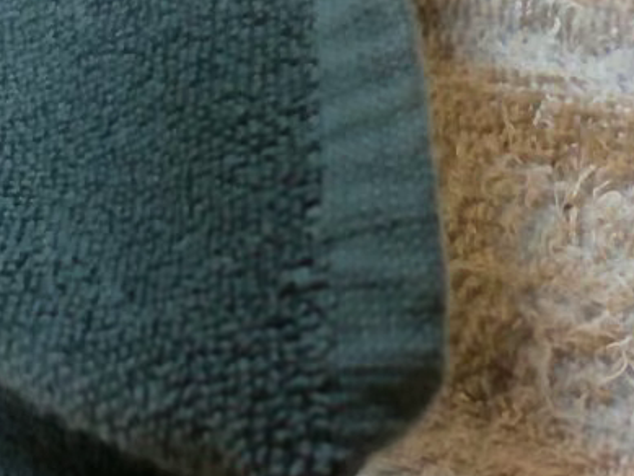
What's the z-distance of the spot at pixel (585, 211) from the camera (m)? Looks like 0.192 m.
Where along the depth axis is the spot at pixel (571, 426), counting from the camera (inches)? Around 7.7 in.
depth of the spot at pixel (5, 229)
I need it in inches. Around 6.1 in.
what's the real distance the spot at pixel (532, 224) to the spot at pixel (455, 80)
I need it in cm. The distance is about 3.1 cm.
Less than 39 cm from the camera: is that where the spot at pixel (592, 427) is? yes
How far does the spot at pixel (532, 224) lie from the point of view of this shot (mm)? Looks like 193 mm.
